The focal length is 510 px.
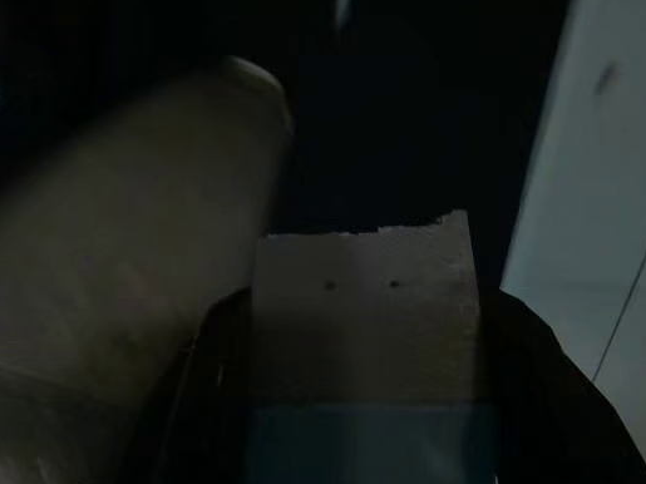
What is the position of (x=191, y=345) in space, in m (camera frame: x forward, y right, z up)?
(0.084, -0.022, -0.017)

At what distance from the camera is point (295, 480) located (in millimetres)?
87

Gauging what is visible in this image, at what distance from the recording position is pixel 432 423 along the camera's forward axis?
84 mm

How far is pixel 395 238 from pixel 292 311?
24mm

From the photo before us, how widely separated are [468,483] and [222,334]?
0.047 metres

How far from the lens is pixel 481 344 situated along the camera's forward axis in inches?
3.48

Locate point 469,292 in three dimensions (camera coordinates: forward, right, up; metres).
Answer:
(0.092, 0.026, -0.009)

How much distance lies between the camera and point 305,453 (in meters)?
0.087

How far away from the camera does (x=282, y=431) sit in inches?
3.43

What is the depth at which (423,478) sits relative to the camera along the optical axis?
85 millimetres

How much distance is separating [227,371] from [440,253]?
0.145 feet

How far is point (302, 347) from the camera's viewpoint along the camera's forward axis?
9.1 cm

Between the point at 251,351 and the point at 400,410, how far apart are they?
0.028 m

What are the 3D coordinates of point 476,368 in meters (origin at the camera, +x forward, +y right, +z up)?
(0.087, 0.026, -0.021)

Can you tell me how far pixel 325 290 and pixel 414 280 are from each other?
0.65 inches

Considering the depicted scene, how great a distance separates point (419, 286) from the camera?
93 millimetres

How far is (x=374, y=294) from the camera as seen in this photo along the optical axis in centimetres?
9.3

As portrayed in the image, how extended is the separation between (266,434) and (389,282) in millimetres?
34
